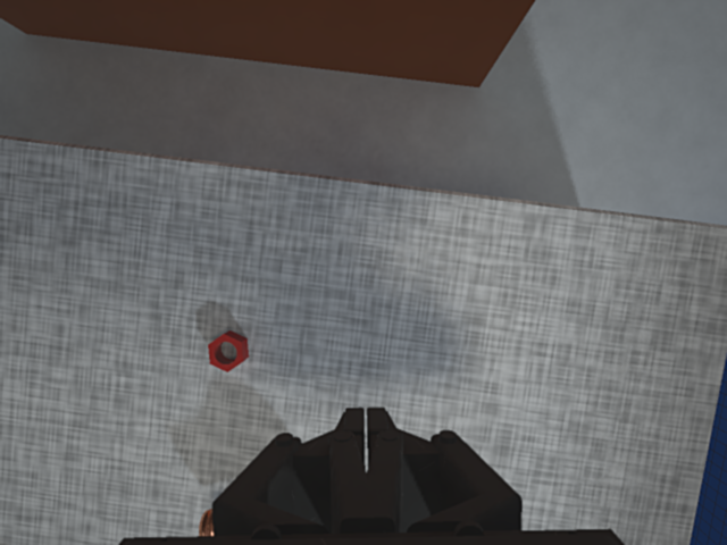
- Tell me how far into the scene the nut seen at (220,358) sits, measured from the camera. Reply in plain English.
- The nut seen at (220,358) sits 7.3 inches from the camera.
- From the camera's point of view, which is nearer: pixel (477,162) or pixel (83,183)? Reply in plain English.
- Between pixel (477,162) and pixel (83,183), the one that comes first in depth is pixel (83,183).
- How far does the camera sit from pixel (592,232)? Reply in plain English.
- Pixel (592,232) lies at roughly 7.1 inches from the camera.
- What's the distance from my viewpoint to pixel (658,227)? Reply in plain English.
- The camera is separated from pixel (658,227) by 7.1 inches.
